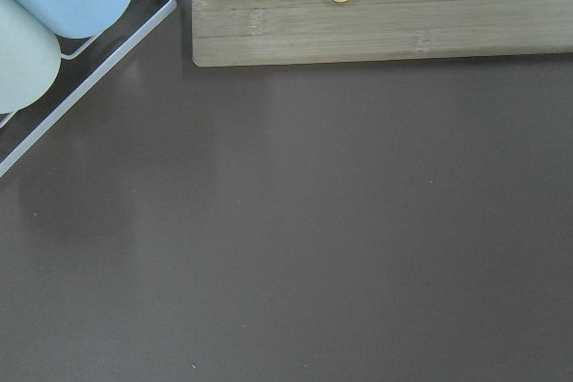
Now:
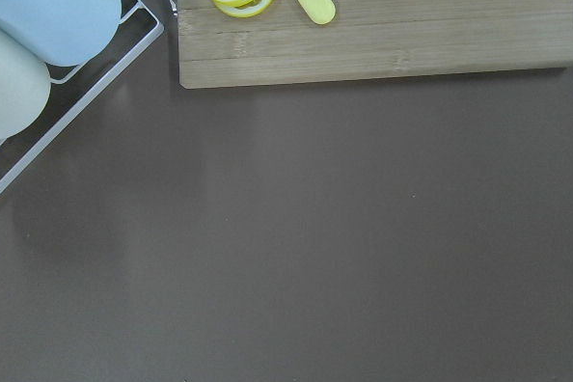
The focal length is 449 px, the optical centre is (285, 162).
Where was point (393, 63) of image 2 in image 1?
[413, 44]
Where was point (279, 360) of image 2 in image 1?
[289, 345]
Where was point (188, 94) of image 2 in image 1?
[201, 72]
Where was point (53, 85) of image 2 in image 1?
[62, 60]
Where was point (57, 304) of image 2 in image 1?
[64, 284]
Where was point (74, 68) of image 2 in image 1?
[84, 42]
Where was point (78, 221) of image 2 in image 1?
[86, 200]
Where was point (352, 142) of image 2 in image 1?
[368, 125]
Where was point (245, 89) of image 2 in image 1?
[259, 68]
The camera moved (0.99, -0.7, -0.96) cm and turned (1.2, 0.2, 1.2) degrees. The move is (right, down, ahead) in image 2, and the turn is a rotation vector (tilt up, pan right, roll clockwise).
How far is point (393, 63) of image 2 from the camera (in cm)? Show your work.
In image 1: (413, 44)
Lens distortion: small
Without the rotation = (413, 44) rotated by (-1.2, -0.2, -1.2) degrees = (408, 51)
Shift in x = 408 - 393 = 15 px
Pixels from centre = 408 - 285 = 123 px
Depth = (focal length * move right - pixels from centre * move ahead) / shift = (449 * 0.99 - 123 * (-0.96)) / 15 = (444.51 - (-118.08)) / 15 = 562.59 / 15 = 37.5 cm
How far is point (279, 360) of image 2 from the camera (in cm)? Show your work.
In image 1: (289, 345)
Lens distortion: small
Without the rotation = (289, 345) rotated by (-1.2, -0.2, -1.2) degrees = (291, 356)
Shift in x = 291 - 279 = 12 px
Pixels from centre = 291 - 285 = 6 px
Depth = (focal length * move right - pixels from centre * move ahead) / shift = (449 * 0.99 - 6 * (-0.96)) / 12 = (444.51 - (-5.76)) / 12 = 450.27 / 12 = 37.5 cm
